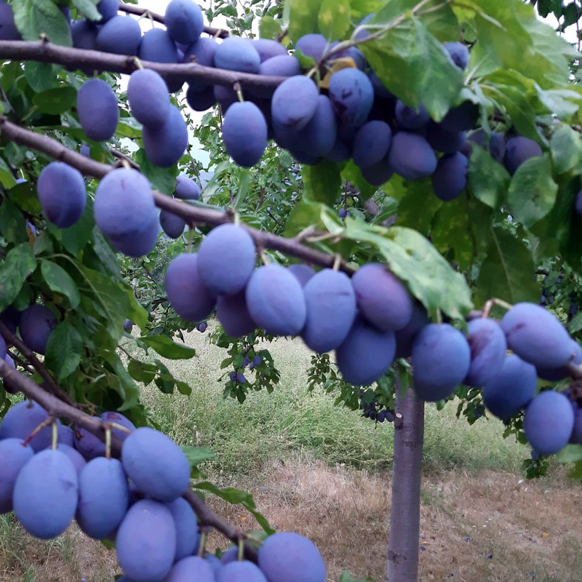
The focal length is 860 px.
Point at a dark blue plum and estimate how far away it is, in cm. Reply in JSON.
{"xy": [46, 494], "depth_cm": 44.1}
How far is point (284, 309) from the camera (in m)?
0.42
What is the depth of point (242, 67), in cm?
54.9
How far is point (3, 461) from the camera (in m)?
0.46
